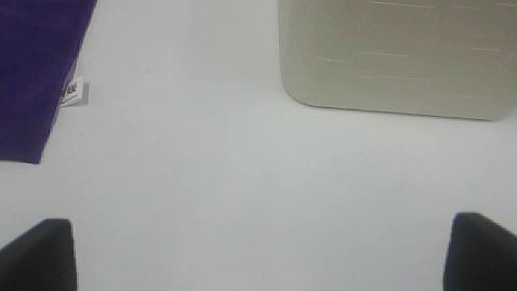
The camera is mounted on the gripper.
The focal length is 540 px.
side shift to align with the beige basket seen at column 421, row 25 - Right: 11.9 cm
forward end effector travel left to the beige basket - 27.3 cm
